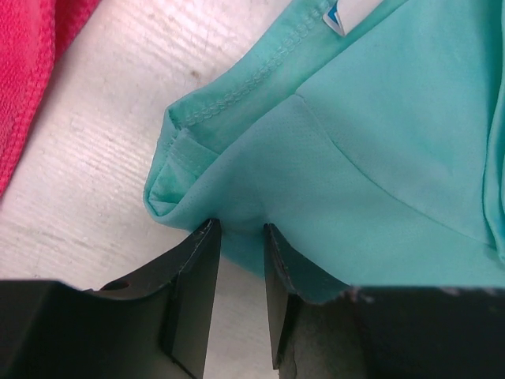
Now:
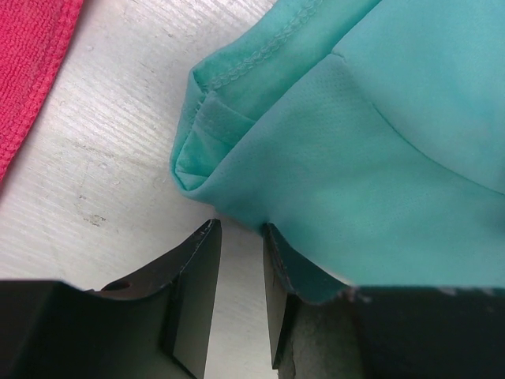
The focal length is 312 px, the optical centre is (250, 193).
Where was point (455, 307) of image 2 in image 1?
on the gripper
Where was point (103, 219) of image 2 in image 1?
hidden
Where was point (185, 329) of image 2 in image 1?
on the gripper
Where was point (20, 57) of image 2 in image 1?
out of view
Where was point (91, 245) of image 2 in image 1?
hidden
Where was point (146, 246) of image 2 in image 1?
hidden
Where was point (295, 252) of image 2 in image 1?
on the gripper
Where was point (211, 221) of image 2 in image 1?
on the gripper
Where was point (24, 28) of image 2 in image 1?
out of view
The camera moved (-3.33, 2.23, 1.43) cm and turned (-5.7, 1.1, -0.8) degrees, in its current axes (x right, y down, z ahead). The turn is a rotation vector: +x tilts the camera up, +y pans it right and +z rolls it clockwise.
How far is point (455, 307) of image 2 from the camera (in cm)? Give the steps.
In image 1: it moves with the camera, so can't triangulate
Depth ≈ 3.1 cm
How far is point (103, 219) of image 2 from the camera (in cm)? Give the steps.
In image 1: hidden, so can't triangulate
Depth ≈ 14.4 cm
